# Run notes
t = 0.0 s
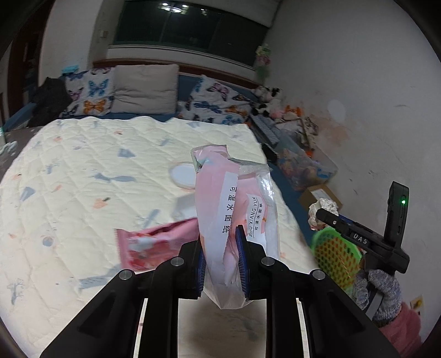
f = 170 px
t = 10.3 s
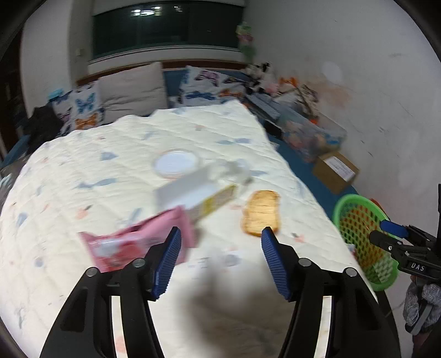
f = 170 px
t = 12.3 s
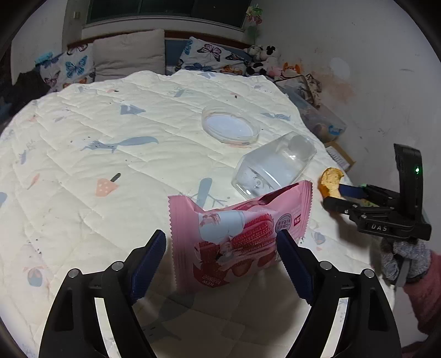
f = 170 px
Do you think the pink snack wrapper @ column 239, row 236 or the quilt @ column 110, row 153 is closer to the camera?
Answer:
The pink snack wrapper
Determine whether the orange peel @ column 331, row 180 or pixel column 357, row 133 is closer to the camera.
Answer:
The orange peel @ column 331, row 180
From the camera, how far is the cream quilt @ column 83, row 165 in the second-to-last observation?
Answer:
About 29.2 centimeters
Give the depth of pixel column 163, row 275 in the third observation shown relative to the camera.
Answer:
About 11.6 centimeters
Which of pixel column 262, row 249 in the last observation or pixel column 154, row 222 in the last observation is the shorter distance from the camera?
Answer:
Pixel column 262, row 249 in the last observation
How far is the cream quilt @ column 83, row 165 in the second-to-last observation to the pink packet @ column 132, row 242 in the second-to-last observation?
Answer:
About 29.2 centimeters
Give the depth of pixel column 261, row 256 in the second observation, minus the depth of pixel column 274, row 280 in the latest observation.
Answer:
7.1 centimeters
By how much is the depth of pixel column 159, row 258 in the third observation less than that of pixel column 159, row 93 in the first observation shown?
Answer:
112.6 centimeters
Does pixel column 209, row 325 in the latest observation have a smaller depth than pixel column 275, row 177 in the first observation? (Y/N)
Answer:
Y
